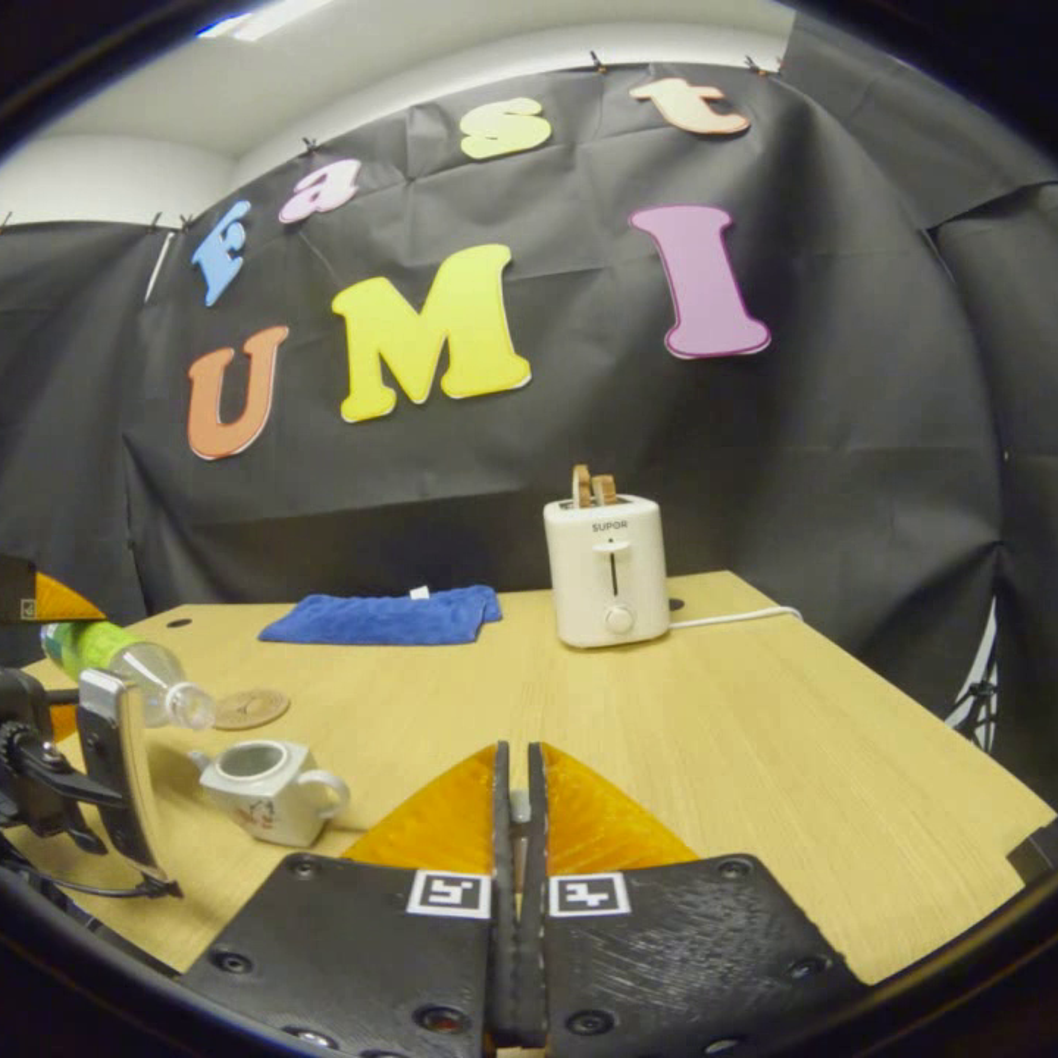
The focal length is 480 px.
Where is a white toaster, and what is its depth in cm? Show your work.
Location: (603, 538)
Opposite edges: (552, 576), (665, 564)
Apparent size = sqrt((665 - 552)^2 + (576 - 564)^2) = 114 px
Real size ≈ 12.3 cm
Distance = focal length * real size / apparent size = 480 * 12.3 / 114 = 51.8 cm
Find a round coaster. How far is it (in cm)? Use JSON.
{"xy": [250, 707], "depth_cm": 42.3}
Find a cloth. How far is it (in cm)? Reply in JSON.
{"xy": [362, 622], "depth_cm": 68.0}
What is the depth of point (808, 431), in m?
0.620
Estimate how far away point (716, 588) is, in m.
0.693
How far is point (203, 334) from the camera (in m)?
0.965
